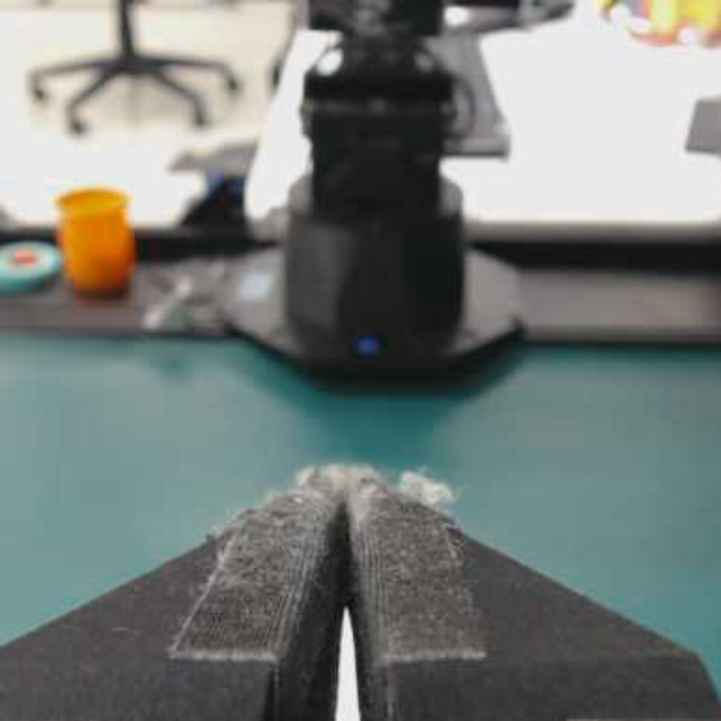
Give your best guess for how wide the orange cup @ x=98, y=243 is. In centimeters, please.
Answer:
5.1
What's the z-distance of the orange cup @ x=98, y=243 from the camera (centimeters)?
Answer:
85.4
